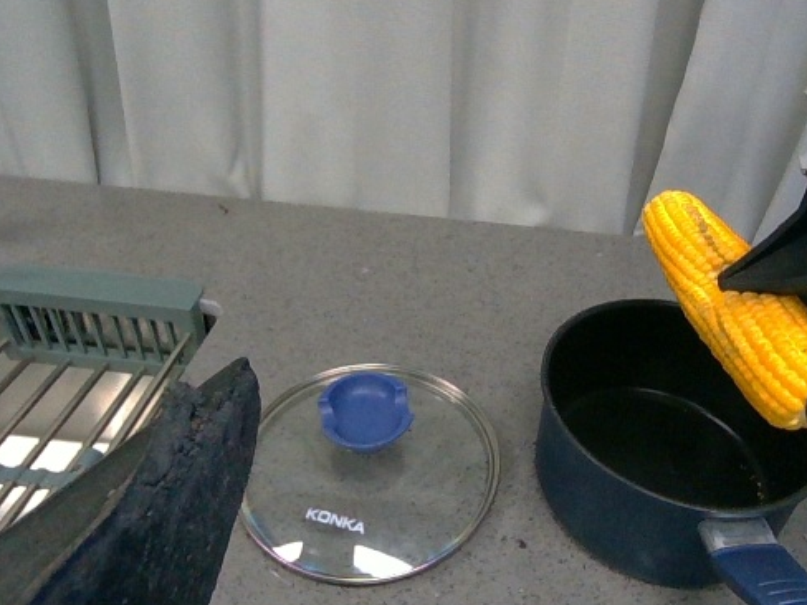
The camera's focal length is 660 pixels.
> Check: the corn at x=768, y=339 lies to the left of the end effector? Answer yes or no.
no
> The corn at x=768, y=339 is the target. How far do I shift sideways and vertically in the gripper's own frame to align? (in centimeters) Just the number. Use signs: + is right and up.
[12.6, -11.2]
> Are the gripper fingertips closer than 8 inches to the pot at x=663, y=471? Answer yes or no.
no
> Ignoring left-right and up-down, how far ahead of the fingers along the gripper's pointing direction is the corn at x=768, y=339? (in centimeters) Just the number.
16.2
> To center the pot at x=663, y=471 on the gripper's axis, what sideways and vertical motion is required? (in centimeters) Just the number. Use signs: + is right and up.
[12.1, -27.2]
